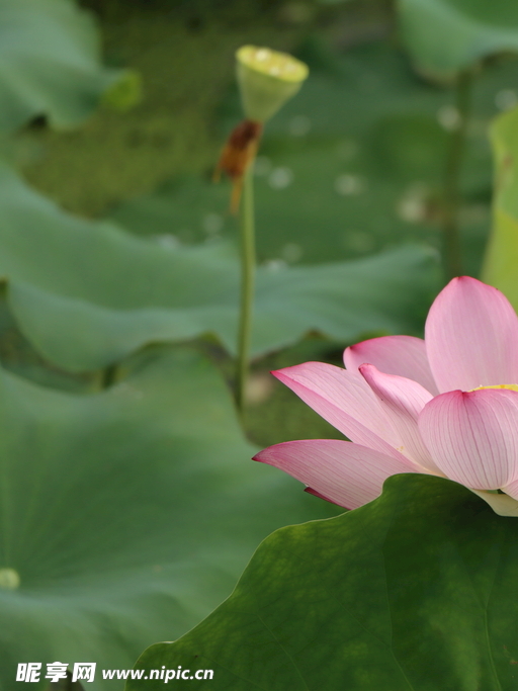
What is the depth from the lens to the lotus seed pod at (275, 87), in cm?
266.3
